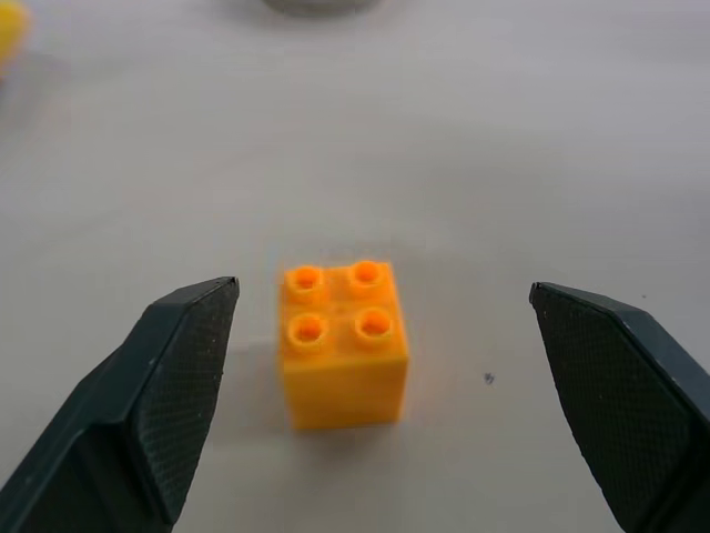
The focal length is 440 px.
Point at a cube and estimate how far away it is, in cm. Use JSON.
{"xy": [341, 341], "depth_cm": 11.4}
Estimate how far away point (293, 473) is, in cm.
11.9
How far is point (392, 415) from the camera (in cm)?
13.0
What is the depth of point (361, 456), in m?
0.125
